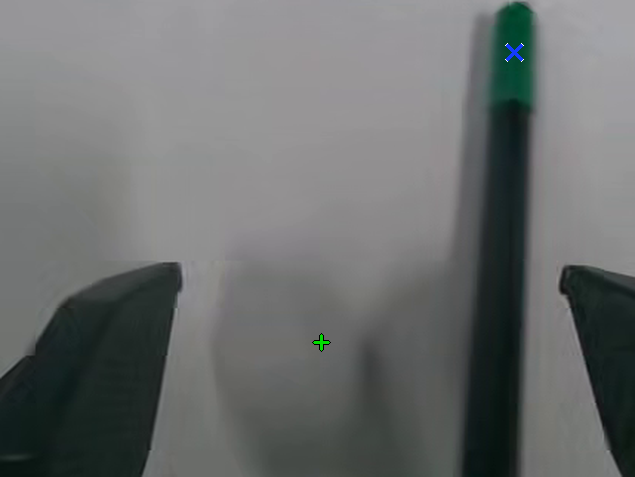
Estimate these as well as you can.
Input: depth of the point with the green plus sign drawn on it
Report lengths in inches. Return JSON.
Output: {"estimate_in": 4.6}
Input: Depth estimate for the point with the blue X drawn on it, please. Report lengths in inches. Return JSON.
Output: {"estimate_in": 5.4}
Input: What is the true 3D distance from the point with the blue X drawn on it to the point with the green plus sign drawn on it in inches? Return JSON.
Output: {"estimate_in": 3.2}
